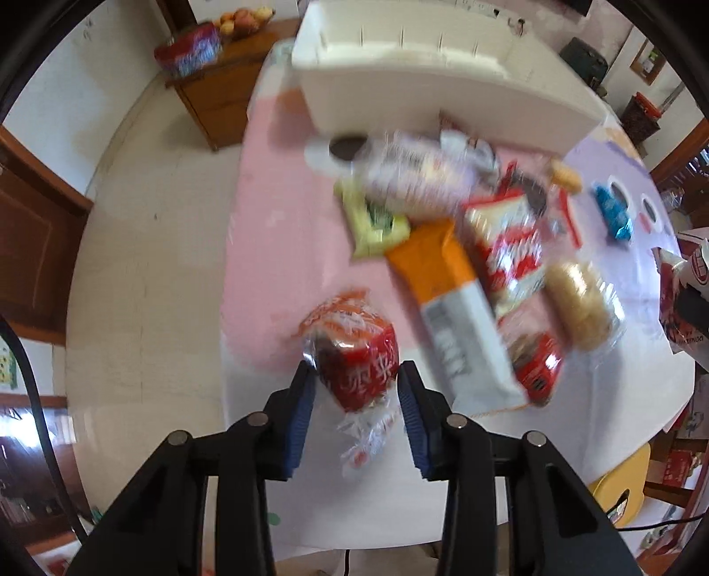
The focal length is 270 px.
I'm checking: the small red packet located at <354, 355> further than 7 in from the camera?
No
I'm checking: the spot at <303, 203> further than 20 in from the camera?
No
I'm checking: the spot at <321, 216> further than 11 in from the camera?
No
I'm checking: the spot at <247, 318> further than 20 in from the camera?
No
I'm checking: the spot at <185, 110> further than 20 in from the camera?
Yes
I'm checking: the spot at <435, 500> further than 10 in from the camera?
No
